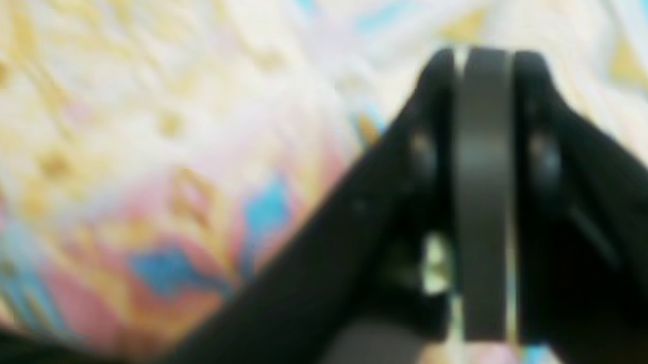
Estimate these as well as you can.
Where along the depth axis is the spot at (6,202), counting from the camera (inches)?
8.6
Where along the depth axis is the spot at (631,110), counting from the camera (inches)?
7.2
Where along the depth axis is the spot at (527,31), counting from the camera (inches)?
7.5
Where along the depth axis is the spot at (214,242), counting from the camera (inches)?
8.1
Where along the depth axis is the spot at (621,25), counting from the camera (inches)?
7.3
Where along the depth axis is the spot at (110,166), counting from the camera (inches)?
8.4
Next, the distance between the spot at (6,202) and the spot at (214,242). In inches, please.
2.3
